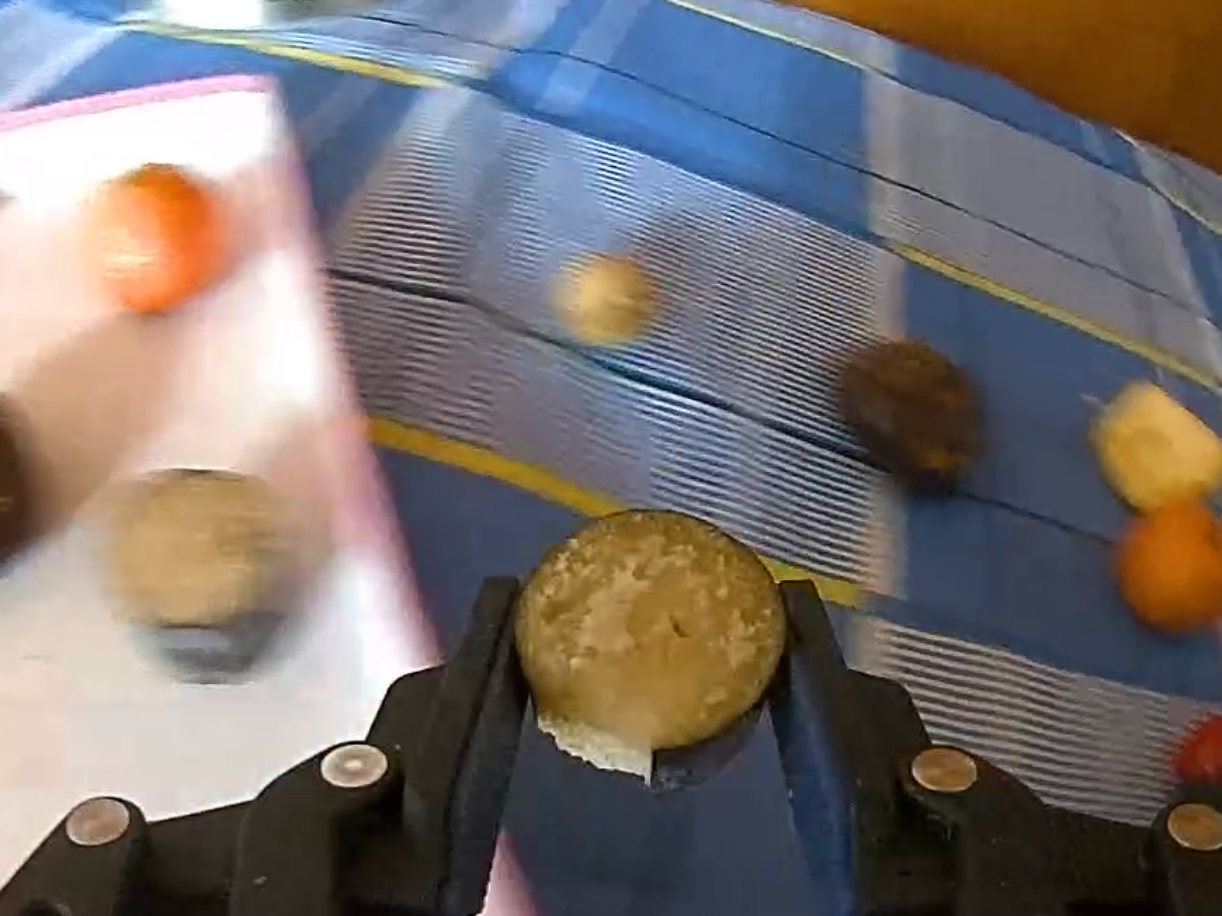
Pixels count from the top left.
> Need the closer of the pink-rimmed white tray near x=302, y=271 and the round tan-brown fruit near x=648, y=634 to the camera. Tell me briefly.
Going with the round tan-brown fruit.
> width of the round tan-brown fruit near x=648, y=634? Tell me briefly.
Roughly 3.2 cm.
